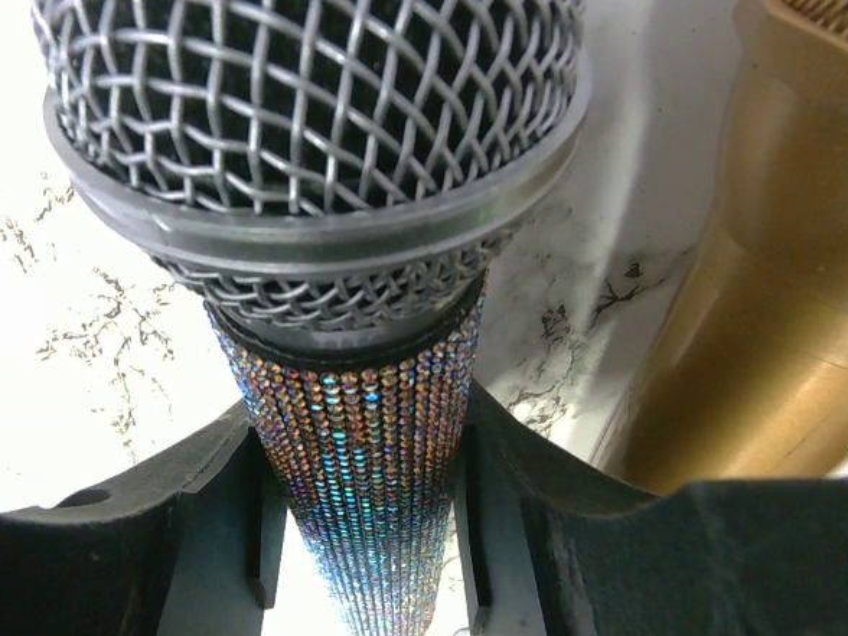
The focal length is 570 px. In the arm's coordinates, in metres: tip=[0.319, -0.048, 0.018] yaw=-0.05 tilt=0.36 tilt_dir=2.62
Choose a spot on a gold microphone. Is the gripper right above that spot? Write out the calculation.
Gold microphone: at (753, 297)
Where the gripper would land: (373, 389)
Offset right in the picture ~ 0.064 m
Offset up in the picture ~ 0.065 m
Picture right, in the arm's axes = (cos(yaw), sin(yaw)) = (cos(-0.05), sin(-0.05)) = (0.999, -0.050)
Picture up, in the arm's axes = (-sin(yaw), cos(yaw)) = (0.050, 0.999)
Move = offset right * picture right + offset up * picture up = 0.064 * (0.999, -0.050) + 0.065 * (0.050, 0.999) = (0.067, 0.062) m
New position = tip + move = (0.319, -0.048) + (0.067, 0.062) = (0.386, 0.014) m
Distance to move = sqrt(0.067**2 + 0.062**2) = 0.091 m
Lined up (within 0.02 m)? 0.091 >= 0.02, so no
